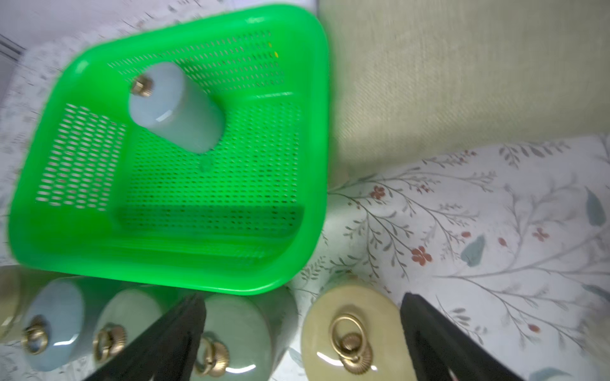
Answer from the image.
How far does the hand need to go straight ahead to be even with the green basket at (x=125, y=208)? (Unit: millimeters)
221 mm ahead.
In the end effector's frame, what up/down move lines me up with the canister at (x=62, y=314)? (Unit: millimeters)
For the arm to point straight at the canister at (x=62, y=314), its up/down shift in the gripper's frame is 113 mm down.
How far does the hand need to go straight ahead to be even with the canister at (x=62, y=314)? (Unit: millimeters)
72 mm ahead.
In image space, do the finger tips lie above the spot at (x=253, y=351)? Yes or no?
Yes.
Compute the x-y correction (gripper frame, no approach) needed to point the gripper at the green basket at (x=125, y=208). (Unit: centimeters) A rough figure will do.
Go 28 cm to the left and 9 cm down.
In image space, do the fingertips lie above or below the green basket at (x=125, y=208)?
In the image, the fingertips are below the green basket at (x=125, y=208).
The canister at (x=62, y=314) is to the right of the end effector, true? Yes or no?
No.
